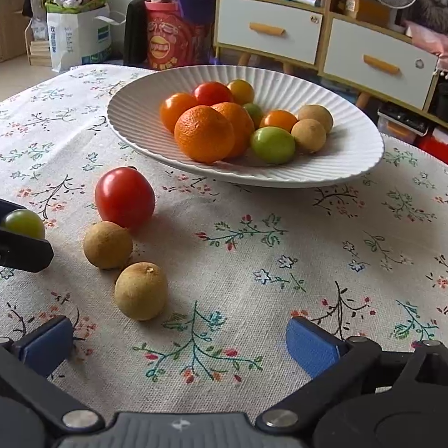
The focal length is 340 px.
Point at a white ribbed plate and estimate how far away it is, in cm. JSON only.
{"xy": [352, 151], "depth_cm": 21.0}
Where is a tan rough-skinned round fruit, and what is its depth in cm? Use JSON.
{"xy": [140, 290], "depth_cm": 14.1}
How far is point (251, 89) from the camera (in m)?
0.27
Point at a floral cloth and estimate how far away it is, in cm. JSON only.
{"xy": [408, 253], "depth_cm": 18.7}
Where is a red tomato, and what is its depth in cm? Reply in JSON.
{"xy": [122, 196], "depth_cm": 17.5}
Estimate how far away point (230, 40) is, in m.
1.01
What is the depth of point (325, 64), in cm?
89.6
